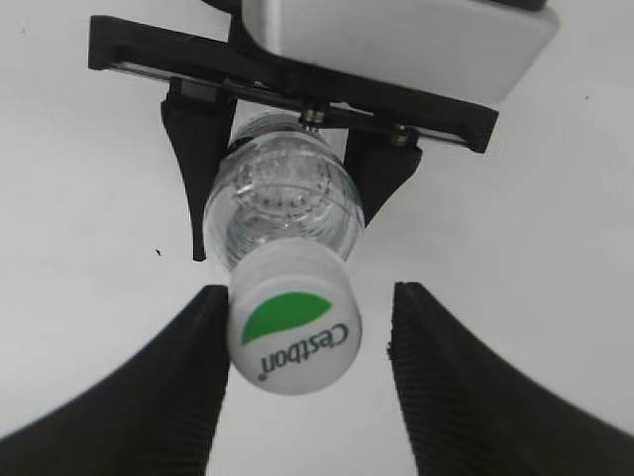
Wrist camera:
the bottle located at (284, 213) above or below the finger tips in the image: above
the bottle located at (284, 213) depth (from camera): 0.155m
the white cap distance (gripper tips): 0.015m
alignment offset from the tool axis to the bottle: 0.009m to the left / 0.011m up
